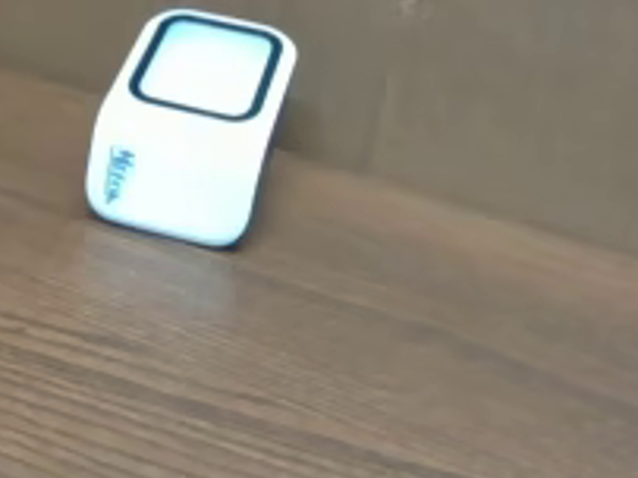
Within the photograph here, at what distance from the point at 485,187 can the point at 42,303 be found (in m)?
0.30

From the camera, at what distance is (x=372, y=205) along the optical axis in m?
0.62

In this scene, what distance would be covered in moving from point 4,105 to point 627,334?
39.4 centimetres

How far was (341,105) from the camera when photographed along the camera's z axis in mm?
650

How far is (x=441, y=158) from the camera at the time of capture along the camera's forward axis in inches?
25.35

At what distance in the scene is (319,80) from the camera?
25.52 inches

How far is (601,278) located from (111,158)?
0.916 feet

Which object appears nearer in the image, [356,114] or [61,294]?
[61,294]

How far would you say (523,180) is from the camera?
633 millimetres

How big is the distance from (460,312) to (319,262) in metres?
0.07

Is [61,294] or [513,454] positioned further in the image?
[61,294]

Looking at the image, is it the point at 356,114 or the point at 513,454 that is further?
the point at 356,114

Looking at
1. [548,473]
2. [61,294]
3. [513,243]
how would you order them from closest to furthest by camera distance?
[548,473] → [61,294] → [513,243]

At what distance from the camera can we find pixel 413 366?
0.47 m

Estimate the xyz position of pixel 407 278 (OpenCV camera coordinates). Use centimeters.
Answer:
(4.4, 2.0, 54.7)

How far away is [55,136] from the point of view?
61.7 centimetres

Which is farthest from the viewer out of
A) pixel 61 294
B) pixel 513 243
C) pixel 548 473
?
pixel 513 243

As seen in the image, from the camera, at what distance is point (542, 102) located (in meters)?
0.61

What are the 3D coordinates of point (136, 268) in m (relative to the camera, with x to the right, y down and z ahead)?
(-0.091, 0.015, 0.499)

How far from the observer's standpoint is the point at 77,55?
2.290 feet

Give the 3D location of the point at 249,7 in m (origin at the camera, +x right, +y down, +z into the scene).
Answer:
(-0.045, -0.147, 0.644)

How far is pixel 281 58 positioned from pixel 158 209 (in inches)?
4.41

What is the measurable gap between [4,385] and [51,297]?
0.07m
